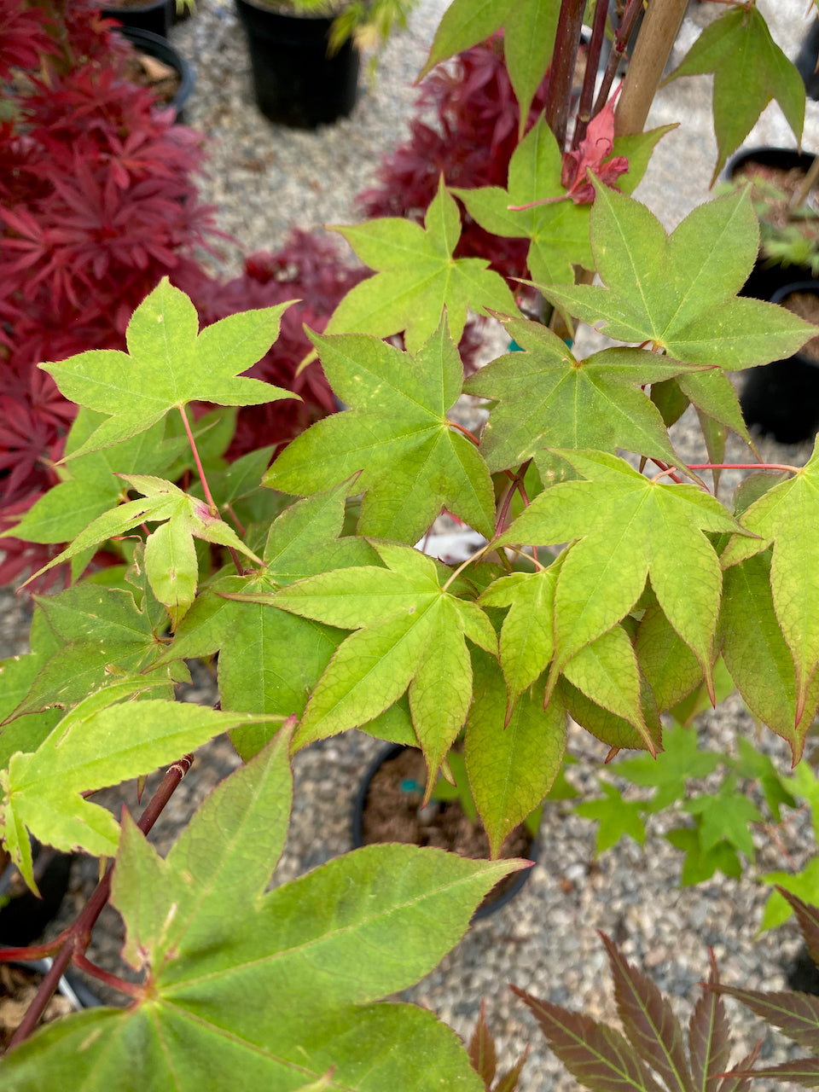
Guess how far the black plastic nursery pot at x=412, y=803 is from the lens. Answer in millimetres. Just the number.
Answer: 793
